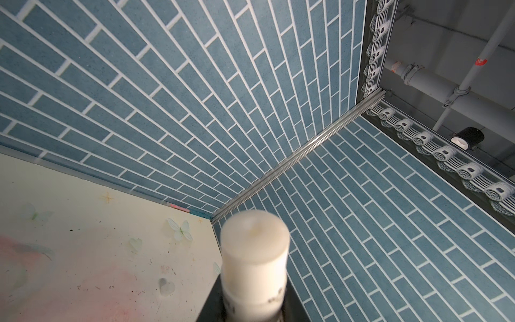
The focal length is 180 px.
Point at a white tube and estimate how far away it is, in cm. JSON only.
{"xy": [254, 245], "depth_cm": 5.9}
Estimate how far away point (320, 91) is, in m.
0.635
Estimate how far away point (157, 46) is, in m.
0.361
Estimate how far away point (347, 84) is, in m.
0.670
